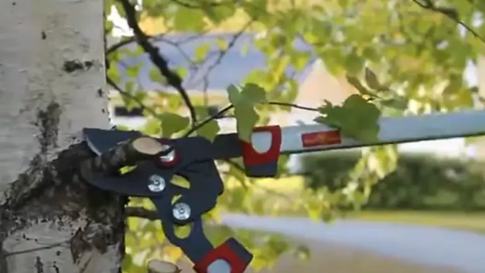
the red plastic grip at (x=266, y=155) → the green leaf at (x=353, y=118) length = 0.12 m.
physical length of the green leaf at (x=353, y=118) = 0.07 m.
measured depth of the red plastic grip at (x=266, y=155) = 1.53 m.
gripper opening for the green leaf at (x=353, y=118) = 0.05 m.
